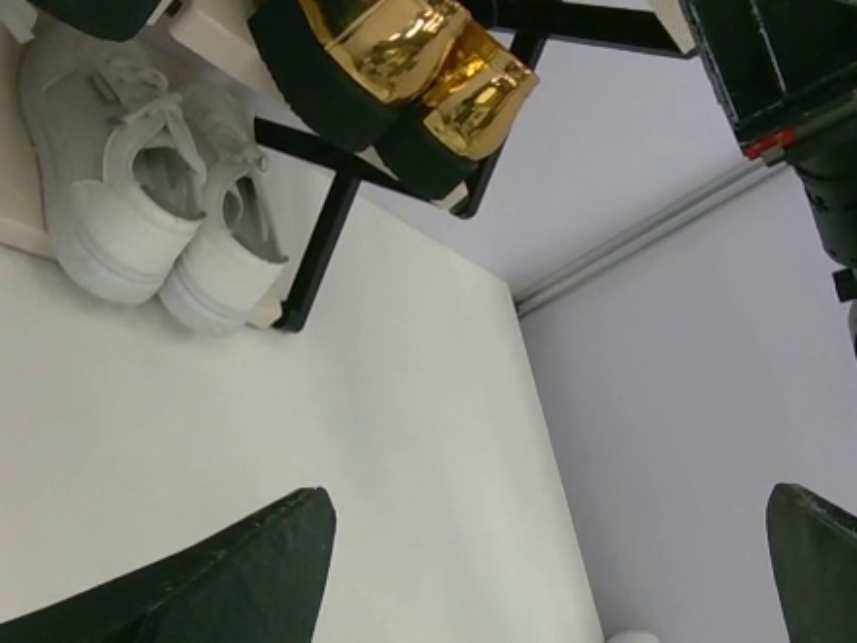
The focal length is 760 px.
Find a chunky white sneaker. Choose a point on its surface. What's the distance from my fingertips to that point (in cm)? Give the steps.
Where the fingertips would meet: at (547, 505), depth ≈ 14.9 cm
Chunky white sneaker: at (107, 125), depth ≈ 49.1 cm
Ahead = object depth - fingertip depth = 49.1 - 14.9 = 34.2 cm
Right of the fingertips ≈ -28.5 cm
Down from the fingertips ≈ -20.3 cm
Distance = √(ahead² + right² + down²) = √(34.2² + (-28.5)² + (-20.3)²) = 48.9 cm
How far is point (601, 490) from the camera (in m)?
1.047
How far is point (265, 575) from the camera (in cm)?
11.6
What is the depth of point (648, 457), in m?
1.020
